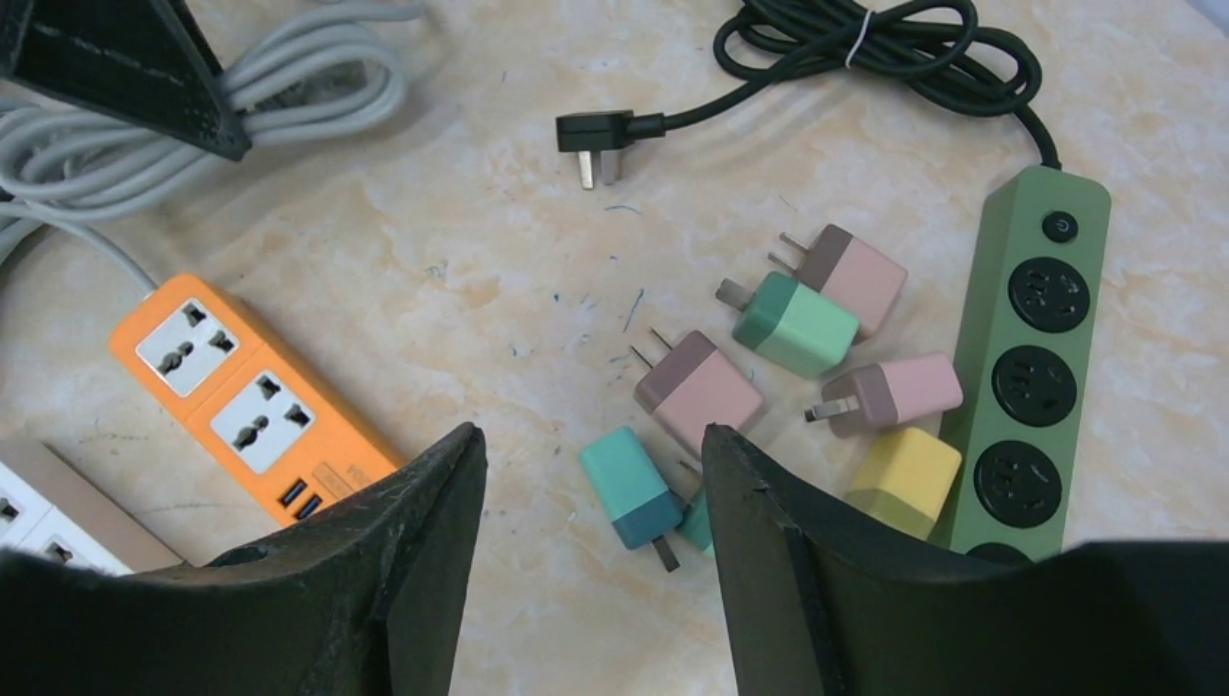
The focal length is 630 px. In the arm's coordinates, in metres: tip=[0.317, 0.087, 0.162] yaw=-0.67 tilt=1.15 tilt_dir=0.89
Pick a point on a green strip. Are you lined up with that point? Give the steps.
Green strip: at (1039, 355)
Spot straight below the gripper: (595, 478)
Error right in the image ≈ 0.198 m
Error up in the image ≈ 0.055 m
Image right, in the arm's axes = (cos(yaw), sin(yaw)) = (cos(-0.67), sin(-0.67)) = (0.784, -0.621)
Image up, in the arm's axes = (-sin(yaw), cos(yaw)) = (0.621, 0.784)
Move = error right × image right + error up × image up = 0.198 × (0.784, -0.621) + 0.055 × (0.621, 0.784) = (0.189, -0.080) m
Target = tip + move = (0.317, 0.087) + (0.189, -0.080) = (0.506, 0.007) m
Distance to move = √(0.189² + (-0.080)²) = 0.205 m
Lined up (within 0.02 m)? 0.205 ≥ 0.02, so no
